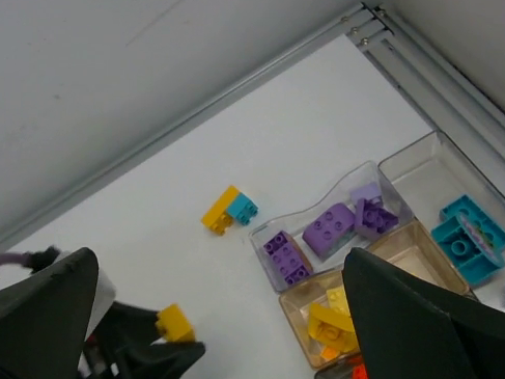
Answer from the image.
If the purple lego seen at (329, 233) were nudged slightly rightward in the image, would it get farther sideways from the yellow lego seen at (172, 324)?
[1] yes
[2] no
[1]
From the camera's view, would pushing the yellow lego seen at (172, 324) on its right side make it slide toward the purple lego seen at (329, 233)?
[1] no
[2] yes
[1]
